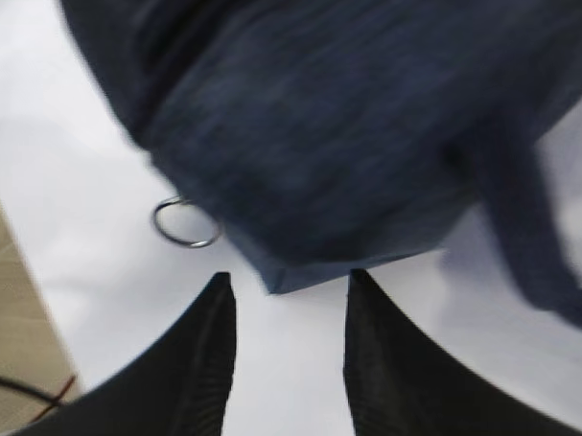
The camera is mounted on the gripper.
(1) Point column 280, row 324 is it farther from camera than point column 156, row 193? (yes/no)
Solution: No.
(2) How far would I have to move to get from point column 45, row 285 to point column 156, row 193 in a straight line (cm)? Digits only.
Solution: 8.8
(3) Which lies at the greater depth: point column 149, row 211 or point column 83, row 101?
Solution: point column 83, row 101
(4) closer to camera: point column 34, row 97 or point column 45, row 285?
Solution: point column 45, row 285
